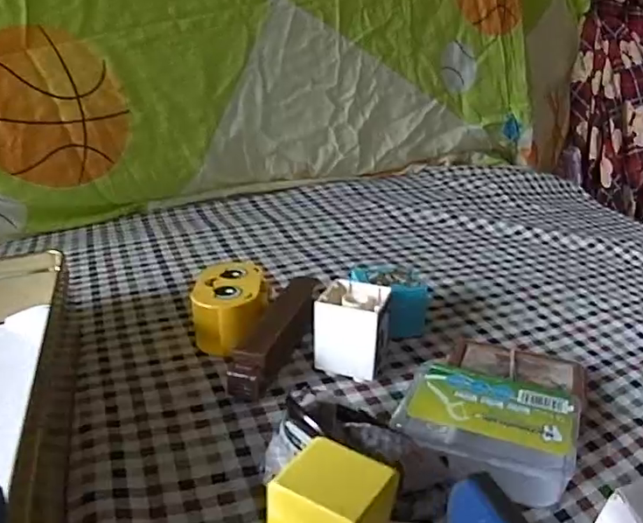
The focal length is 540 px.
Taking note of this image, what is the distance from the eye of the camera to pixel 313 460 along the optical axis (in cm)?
14.5

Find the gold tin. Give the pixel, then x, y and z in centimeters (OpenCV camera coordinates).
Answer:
(31, 515), at (-8.4, 7.5, 12.9)

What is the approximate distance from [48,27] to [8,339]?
11.01 inches

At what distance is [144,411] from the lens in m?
0.237

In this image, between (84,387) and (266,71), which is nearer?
(84,387)

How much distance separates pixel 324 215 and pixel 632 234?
13.09 inches

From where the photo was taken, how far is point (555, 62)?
2.489 feet

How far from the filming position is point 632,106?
0.742 meters

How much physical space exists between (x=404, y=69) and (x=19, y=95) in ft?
1.356

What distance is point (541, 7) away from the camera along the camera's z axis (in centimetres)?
71.0

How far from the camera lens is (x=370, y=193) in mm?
566

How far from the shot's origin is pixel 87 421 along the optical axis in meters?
0.227

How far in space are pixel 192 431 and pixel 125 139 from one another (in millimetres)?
326

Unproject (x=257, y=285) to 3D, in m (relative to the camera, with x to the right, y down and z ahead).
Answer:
(-0.036, 0.013, 0.298)

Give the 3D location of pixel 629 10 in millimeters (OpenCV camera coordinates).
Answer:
(569, -458, 769)

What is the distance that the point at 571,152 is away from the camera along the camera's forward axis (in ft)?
2.597

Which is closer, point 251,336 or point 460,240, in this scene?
point 251,336

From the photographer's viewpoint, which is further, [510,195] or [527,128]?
[527,128]
